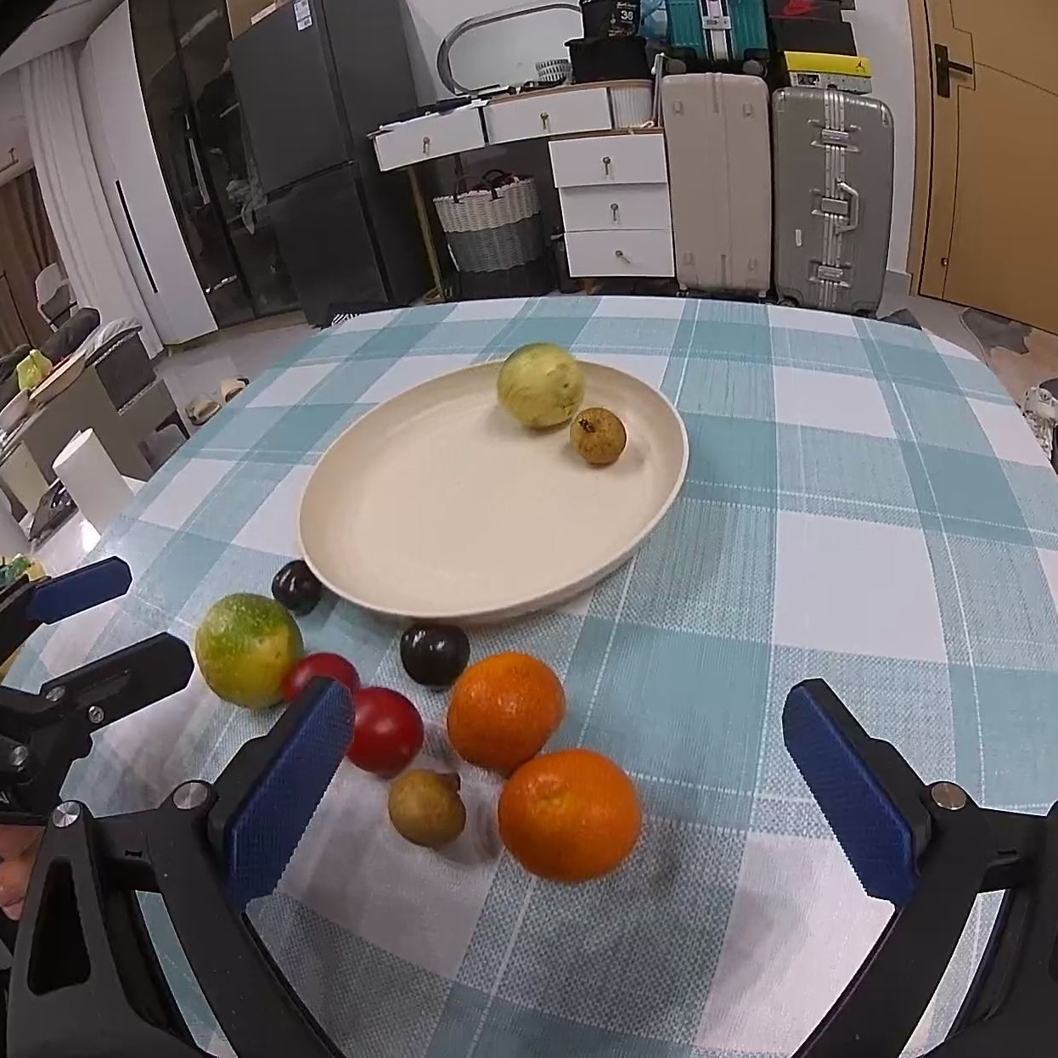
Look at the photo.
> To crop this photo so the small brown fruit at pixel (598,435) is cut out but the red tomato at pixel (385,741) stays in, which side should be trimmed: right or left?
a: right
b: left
a
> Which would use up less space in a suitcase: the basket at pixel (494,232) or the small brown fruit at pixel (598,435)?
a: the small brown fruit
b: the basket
a
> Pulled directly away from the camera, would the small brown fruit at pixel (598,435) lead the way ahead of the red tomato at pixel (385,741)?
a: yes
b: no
a
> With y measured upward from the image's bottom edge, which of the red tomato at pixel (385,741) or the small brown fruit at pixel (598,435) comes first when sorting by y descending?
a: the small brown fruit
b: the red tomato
a
